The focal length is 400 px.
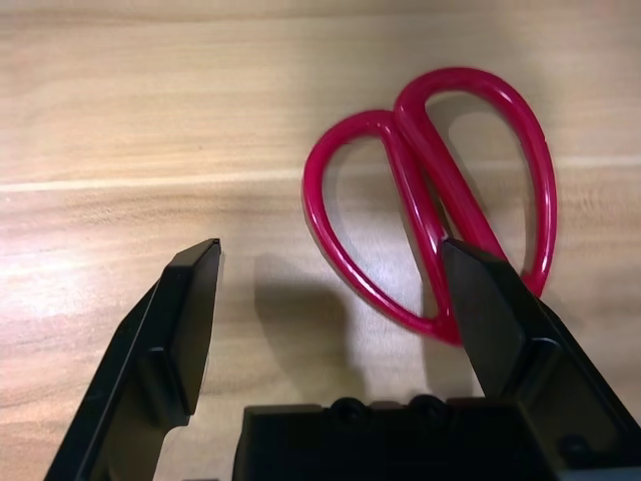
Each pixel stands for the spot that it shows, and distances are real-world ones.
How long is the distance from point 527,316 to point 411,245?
0.071 m

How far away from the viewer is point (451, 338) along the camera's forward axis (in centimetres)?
13.8

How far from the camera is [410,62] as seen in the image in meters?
0.158

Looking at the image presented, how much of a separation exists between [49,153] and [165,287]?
0.107m

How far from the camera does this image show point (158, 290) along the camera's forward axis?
0.297ft

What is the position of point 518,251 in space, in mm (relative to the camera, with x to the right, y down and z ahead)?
(77, 3, 153)

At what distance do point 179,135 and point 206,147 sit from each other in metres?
0.012

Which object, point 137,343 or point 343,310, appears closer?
point 137,343

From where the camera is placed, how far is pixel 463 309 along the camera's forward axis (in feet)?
0.362

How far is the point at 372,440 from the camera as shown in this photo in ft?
0.190

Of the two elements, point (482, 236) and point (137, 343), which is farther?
point (482, 236)

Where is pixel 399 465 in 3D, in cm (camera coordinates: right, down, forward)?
(1.1, 3.1, 5.4)

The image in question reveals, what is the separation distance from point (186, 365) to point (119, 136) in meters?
0.110

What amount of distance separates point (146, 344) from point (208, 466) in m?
0.090

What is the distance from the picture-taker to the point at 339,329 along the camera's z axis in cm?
14.8

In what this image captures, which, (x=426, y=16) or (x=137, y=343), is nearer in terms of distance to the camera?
(x=137, y=343)

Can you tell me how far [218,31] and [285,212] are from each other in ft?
0.262

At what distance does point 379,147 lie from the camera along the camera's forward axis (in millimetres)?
156

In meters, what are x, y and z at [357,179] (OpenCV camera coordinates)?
(0.014, -0.025, 0.155)

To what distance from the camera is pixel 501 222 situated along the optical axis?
15.4cm

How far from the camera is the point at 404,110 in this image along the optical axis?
0.480 ft
